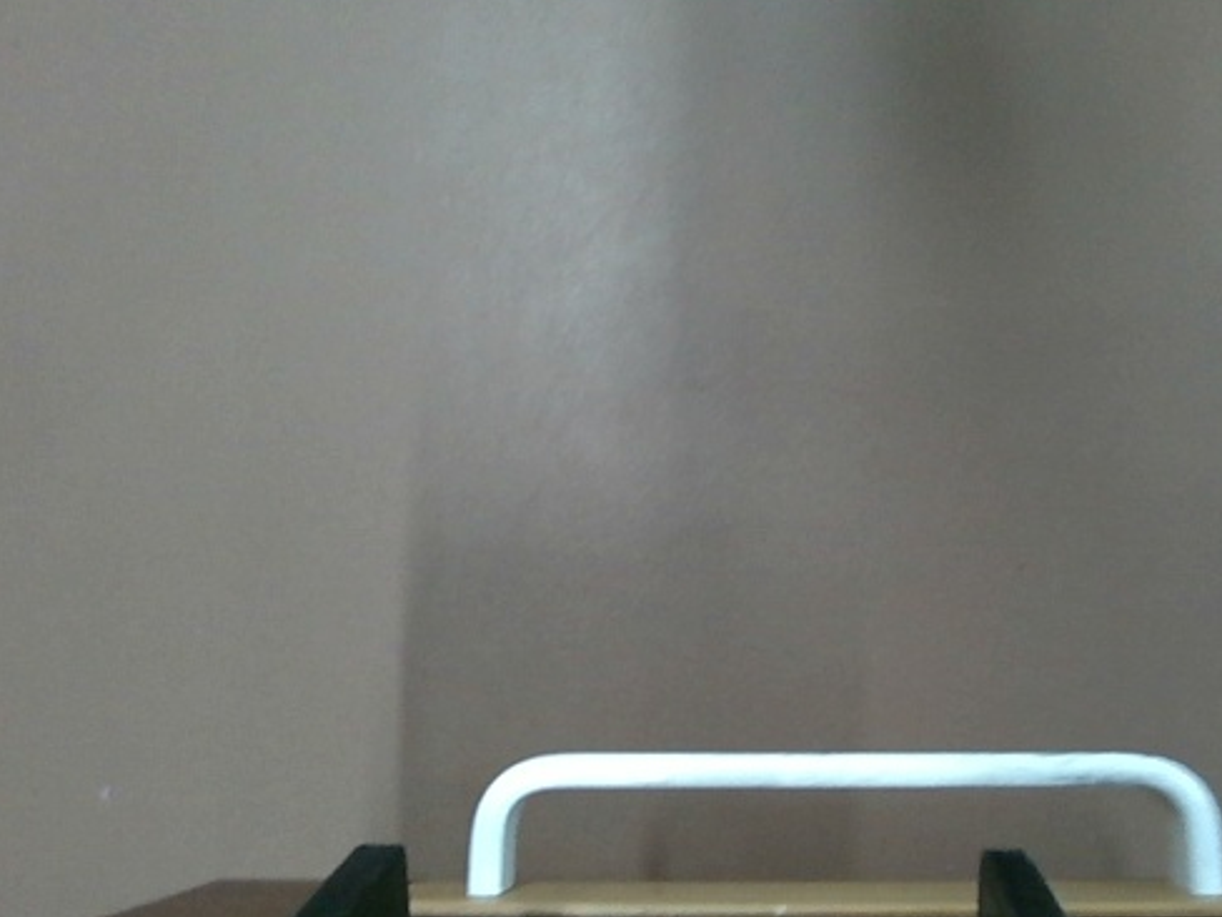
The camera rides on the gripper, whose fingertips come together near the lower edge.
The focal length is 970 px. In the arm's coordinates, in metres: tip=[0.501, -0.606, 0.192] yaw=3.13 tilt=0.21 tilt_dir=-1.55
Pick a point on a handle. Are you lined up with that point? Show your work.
Handle: at (554, 772)
Where the gripper would land: (732, 768)
Offset right in the picture ≈ -0.034 m
Offset up in the picture ≈ 0.017 m
Picture right, in the arm's axes = (cos(yaw), sin(yaw)) = (cos(3.13), sin(3.13)) = (-1.000, 0.012)
Picture up, in the arm's axes = (-sin(yaw), cos(yaw)) = (-0.012, -1.000)
Move = offset right × picture right + offset up × picture up = -0.034 × (-1.000, 0.012) + 0.017 × (-0.012, -1.000) = (0.034, -0.017) m
New position = tip + move = (0.501, -0.606) + (0.034, -0.017) = (0.535, -0.623) m
Distance to move = √(0.034² + (-0.017)²) = 0.038 m
Lined up (within 0.02 m)? 0.038 ≥ 0.02, so no
